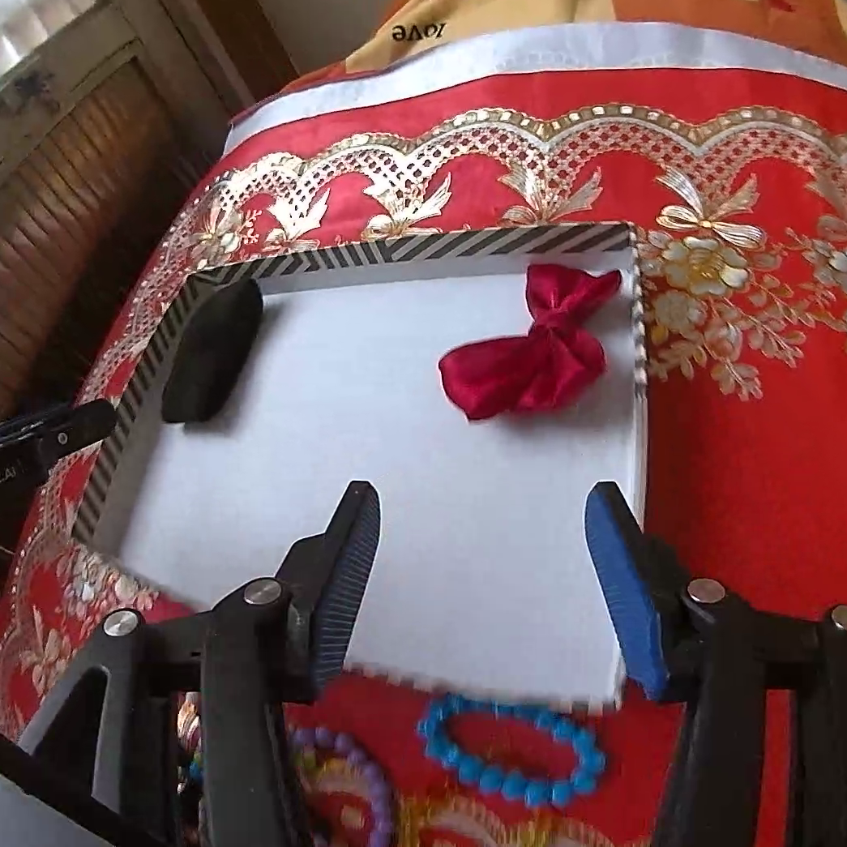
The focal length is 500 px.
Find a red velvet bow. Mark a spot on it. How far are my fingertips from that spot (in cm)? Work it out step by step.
Where the fingertips would meet: at (478, 506), depth ≈ 12.9 cm
Red velvet bow: at (528, 353), depth ≈ 23.0 cm
Ahead = object depth - fingertip depth = 23.0 - 12.9 = 10.1 cm
Right of the fingertips ≈ 2.4 cm
Down from the fingertips ≈ -4.3 cm
Distance = √(ahead² + right² + down²) = √(10.1² + 2.4² + (-4.3)²) = 11.2 cm
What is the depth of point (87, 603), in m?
0.246
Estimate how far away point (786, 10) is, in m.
0.288
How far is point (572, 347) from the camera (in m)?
0.216
